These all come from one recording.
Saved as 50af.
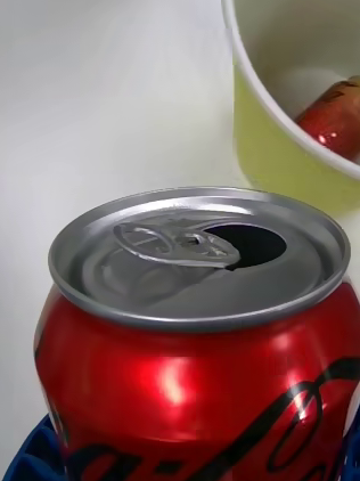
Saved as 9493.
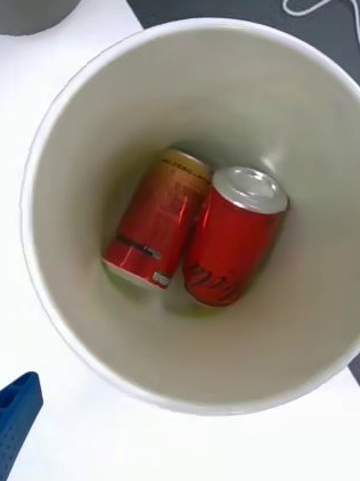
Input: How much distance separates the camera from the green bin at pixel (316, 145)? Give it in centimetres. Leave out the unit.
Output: 30.5
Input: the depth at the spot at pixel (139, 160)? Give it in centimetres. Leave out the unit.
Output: 37.9
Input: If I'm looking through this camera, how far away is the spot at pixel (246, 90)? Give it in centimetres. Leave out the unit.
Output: 29.6
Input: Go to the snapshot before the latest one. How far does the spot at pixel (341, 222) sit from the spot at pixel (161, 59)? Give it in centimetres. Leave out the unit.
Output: 24.7
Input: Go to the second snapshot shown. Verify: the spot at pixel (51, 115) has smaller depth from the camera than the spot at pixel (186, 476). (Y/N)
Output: Y
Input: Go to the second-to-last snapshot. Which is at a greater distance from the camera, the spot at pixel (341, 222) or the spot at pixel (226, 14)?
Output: spot at pixel (341, 222)
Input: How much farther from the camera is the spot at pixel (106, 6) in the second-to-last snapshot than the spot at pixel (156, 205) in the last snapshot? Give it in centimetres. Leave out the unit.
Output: 11.2
